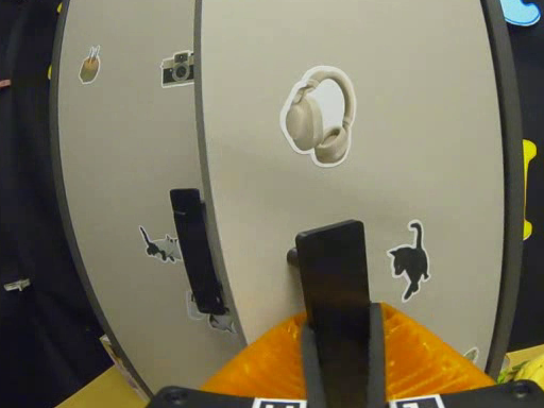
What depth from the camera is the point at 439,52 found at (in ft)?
0.461

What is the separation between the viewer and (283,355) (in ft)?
0.387

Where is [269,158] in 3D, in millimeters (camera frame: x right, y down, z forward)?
(-1, -19, 127)

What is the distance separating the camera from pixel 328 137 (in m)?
0.133

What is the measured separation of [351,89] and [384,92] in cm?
1.7

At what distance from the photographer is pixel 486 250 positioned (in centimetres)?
17.2

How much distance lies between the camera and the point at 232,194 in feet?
0.411

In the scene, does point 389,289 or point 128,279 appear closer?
point 389,289

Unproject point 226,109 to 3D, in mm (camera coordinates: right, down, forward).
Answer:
(-17, -38, 119)

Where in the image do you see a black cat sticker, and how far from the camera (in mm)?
(408, 260), 158 mm

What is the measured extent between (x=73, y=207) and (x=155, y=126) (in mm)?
125

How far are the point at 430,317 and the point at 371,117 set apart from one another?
0.130m

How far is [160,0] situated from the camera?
0.211m

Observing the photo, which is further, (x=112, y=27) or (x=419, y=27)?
(x=112, y=27)

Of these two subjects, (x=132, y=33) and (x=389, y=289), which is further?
(x=132, y=33)

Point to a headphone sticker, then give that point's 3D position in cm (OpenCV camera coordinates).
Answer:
[318,115], at (1.8, -4.0, 13.0)

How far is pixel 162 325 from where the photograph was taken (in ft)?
0.924

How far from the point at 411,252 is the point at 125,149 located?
220 mm

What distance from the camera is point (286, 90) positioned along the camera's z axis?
12.4 cm
